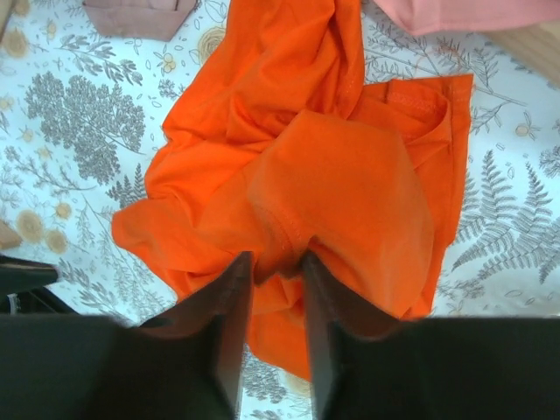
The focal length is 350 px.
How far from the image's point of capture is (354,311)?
0.266 feet

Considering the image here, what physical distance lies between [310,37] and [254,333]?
246 mm

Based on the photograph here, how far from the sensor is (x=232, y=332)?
8.6 centimetres

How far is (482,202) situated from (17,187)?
0.489m

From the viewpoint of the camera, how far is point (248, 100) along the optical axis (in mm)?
269

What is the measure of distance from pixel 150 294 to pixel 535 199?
0.370 m

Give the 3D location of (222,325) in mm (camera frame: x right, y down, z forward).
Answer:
(-12, 24, 73)

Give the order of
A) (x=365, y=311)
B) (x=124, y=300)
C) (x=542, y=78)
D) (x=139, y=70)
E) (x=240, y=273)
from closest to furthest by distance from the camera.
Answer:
(x=365, y=311) → (x=240, y=273) → (x=542, y=78) → (x=139, y=70) → (x=124, y=300)

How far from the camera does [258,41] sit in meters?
0.278

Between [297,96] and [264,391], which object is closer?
[297,96]

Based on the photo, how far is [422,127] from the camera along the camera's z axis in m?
0.261

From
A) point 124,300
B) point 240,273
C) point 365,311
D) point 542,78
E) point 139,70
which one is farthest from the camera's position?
point 124,300

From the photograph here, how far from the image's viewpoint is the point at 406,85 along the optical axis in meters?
0.268

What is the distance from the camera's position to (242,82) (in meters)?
0.267

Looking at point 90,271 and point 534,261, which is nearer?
point 534,261

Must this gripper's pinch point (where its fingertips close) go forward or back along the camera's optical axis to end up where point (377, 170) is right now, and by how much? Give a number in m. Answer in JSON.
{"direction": "forward", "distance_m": 0.033}

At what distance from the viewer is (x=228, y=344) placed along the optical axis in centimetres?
8.0

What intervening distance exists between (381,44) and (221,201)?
18.3 centimetres

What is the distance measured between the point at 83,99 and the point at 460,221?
0.387 metres

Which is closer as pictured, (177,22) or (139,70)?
(177,22)

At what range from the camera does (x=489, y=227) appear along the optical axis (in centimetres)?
27.8

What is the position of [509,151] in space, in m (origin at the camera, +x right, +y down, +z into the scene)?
(0.180, -0.049, 0.267)

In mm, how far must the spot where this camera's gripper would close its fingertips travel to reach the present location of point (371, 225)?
52

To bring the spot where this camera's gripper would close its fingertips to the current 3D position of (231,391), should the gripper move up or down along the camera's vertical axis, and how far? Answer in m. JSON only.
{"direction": "down", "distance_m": 0.026}

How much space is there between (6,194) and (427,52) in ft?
1.557

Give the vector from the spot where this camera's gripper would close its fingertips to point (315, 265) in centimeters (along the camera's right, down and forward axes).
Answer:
(1.4, -0.1, -2.7)

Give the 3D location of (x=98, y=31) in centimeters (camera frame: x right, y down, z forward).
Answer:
(-17.9, -18.0, 33.5)
